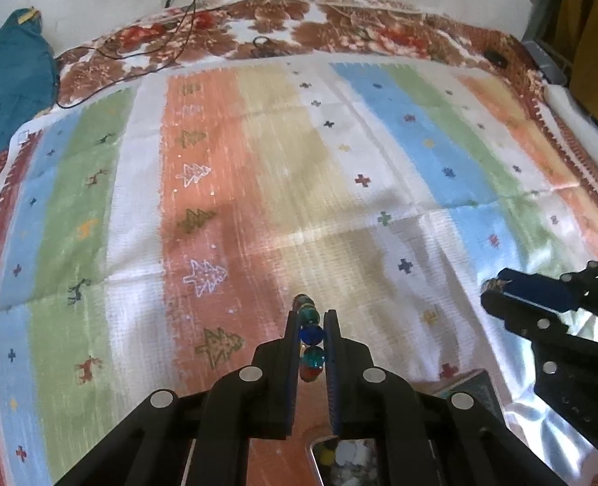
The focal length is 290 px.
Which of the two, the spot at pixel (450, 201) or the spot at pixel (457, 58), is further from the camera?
Between the spot at pixel (450, 201) and the spot at pixel (457, 58), the more distant from the lens is the spot at pixel (457, 58).

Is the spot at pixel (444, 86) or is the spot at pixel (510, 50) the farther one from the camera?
For the spot at pixel (444, 86) versus the spot at pixel (510, 50), the deeper object is the spot at pixel (510, 50).

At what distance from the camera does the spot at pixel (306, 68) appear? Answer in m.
The distance between the lens and the spot at pixel (306, 68) is 0.478 meters.

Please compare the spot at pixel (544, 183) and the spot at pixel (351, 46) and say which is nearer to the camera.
Between the spot at pixel (544, 183) and the spot at pixel (351, 46), the one that comes first in depth is the spot at pixel (544, 183).

